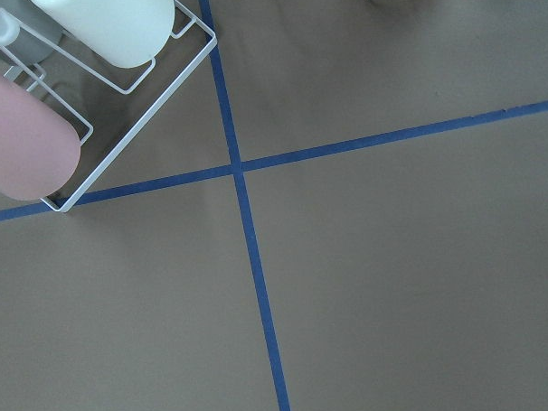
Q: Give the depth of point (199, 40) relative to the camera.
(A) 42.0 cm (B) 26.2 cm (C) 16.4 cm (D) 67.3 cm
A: A
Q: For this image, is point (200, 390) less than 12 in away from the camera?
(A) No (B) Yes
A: A
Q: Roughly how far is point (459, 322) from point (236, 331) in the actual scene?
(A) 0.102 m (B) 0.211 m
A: B
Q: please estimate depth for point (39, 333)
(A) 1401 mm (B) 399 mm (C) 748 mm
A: B
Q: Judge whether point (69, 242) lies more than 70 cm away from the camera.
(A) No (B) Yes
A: A
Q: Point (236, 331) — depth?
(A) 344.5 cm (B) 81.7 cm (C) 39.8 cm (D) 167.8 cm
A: C
